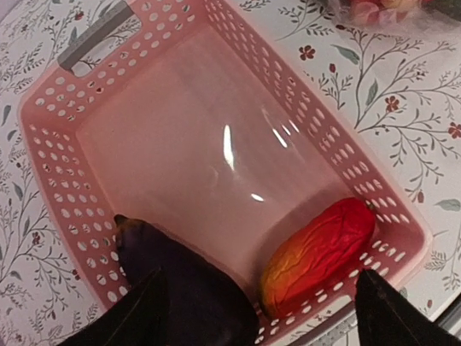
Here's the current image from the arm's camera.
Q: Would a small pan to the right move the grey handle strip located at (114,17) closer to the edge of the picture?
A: yes
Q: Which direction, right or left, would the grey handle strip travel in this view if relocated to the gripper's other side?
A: right
